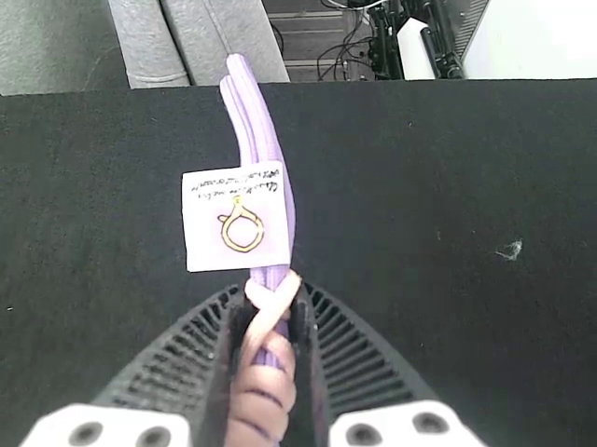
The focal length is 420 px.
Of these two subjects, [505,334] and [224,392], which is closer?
[224,392]

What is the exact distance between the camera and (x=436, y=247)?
0.339 meters

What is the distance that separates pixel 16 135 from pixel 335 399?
16.78 inches

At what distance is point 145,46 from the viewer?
0.461 m

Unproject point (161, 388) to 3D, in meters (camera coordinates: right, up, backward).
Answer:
(-0.029, -0.038, -0.093)

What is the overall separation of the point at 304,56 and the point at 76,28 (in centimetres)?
92.8

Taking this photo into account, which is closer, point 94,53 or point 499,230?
point 499,230

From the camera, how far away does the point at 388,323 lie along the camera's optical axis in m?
0.319

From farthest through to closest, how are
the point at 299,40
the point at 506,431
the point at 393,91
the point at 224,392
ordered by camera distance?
the point at 299,40
the point at 393,91
the point at 506,431
the point at 224,392

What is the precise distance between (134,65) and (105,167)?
0.153 metres

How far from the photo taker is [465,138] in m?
0.375

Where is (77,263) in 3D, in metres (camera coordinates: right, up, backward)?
(-0.177, -0.038, -0.349)

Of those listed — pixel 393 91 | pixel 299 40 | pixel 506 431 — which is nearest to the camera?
pixel 506 431

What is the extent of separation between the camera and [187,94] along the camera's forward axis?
40.6cm

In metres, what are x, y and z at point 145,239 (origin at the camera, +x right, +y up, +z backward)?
(-0.124, -0.019, -0.354)

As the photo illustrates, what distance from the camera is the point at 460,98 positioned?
391mm

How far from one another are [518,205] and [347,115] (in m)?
0.164

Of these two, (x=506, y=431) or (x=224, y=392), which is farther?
(x=506, y=431)

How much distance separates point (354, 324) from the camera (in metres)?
0.112

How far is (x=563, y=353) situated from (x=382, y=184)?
0.597 ft

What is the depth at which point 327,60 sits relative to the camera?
1306 mm

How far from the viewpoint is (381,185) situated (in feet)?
1.187

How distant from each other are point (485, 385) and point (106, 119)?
0.390 metres
